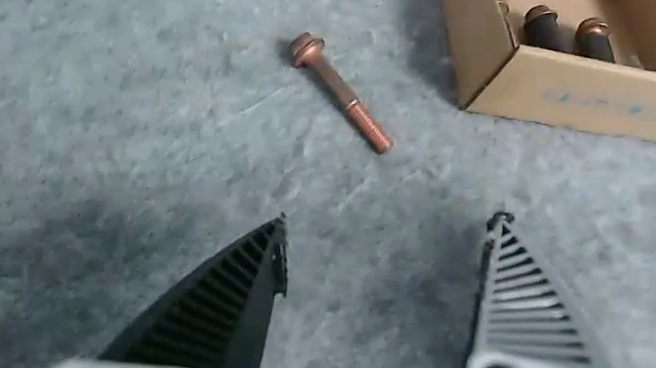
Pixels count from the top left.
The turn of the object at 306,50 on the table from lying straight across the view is 45°.
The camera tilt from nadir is 31°.
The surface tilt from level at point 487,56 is 89°.
